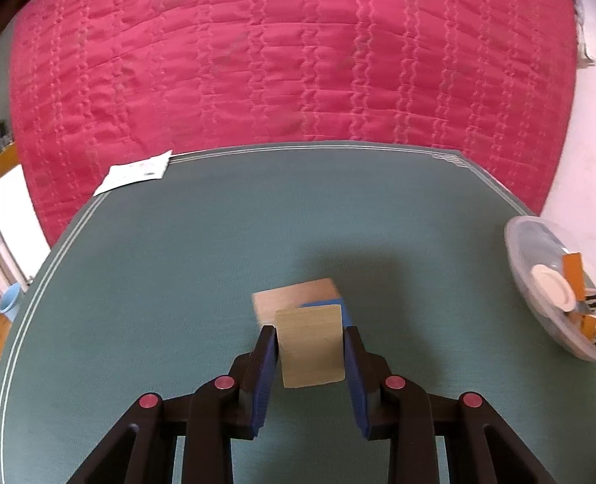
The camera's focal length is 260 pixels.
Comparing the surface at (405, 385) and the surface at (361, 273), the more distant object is the surface at (361, 273).
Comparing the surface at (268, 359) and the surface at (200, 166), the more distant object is the surface at (200, 166).
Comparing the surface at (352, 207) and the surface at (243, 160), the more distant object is the surface at (243, 160).
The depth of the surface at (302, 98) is 452 millimetres.
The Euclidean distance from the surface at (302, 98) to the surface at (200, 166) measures 233 millimetres.
